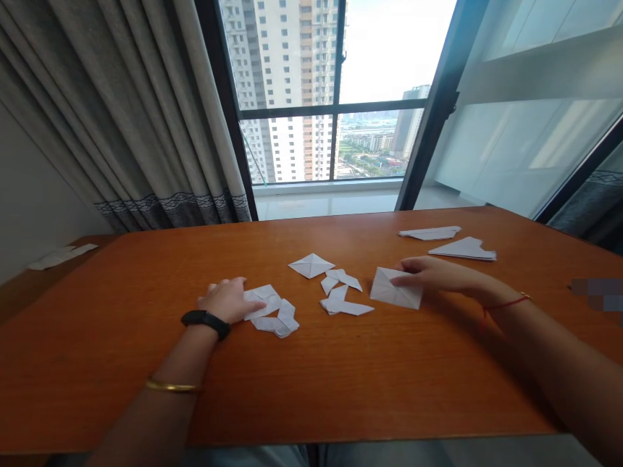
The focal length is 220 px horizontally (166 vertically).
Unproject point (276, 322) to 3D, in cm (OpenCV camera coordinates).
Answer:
(-5.8, 18.5, 35.5)

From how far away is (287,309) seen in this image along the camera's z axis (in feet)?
1.241

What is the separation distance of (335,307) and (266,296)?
125 mm

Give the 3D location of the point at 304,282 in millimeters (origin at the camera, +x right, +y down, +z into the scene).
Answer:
(-17, 125, 443)

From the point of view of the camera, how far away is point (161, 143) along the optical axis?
2.685 ft

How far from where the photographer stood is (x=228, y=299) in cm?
31.3

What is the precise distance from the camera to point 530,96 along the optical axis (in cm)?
214.4

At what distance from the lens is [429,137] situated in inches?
44.99

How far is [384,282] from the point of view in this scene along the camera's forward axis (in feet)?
1.328

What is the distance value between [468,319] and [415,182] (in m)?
1.166

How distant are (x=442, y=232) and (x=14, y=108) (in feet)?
5.024

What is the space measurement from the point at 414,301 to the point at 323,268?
0.172 m

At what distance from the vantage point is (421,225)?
62.9 cm

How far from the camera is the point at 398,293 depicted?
1.289ft

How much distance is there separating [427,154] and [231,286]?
130.1cm

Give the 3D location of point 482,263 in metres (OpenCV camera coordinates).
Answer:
(0.330, 0.075, 0.486)

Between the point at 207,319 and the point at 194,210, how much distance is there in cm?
102.2

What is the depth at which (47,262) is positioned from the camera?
0.828 metres
